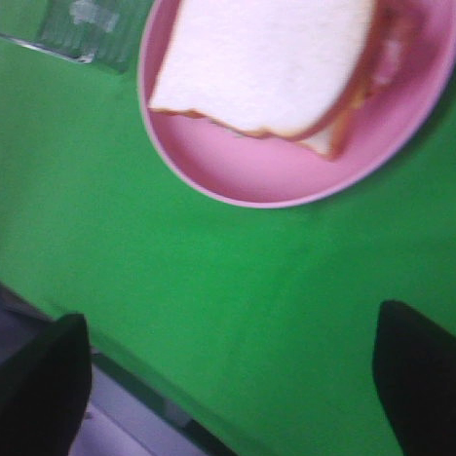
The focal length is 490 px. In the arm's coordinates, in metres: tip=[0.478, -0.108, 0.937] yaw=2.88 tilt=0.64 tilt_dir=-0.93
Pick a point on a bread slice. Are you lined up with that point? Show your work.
Bread slice: pixel (264, 67)
Where the gripper would land if lowered straight down: (383, 272)
Error right in the image ≈ -0.055 m
Error up in the image ≈ 0.117 m
Image right, in the arm's axes = (cos(yaw), sin(yaw)) = (cos(2.88), sin(2.88)) = (-0.966, 0.259)
Image up, in the arm's axes = (-sin(yaw), cos(yaw)) = (-0.259, -0.966)
Move = error right × image right + error up × image up = -0.055 × (-0.966, 0.259) + 0.117 × (-0.259, -0.966) = (0.023, -0.127) m
New position = tip + move = (0.478, -0.108) + (0.023, -0.127) = (0.501, -0.235) m
Distance to move = √(0.023² + (-0.127)²) = 0.129 m
Lined up (within 0.02 m)? 0.129 ≥ 0.02, so no
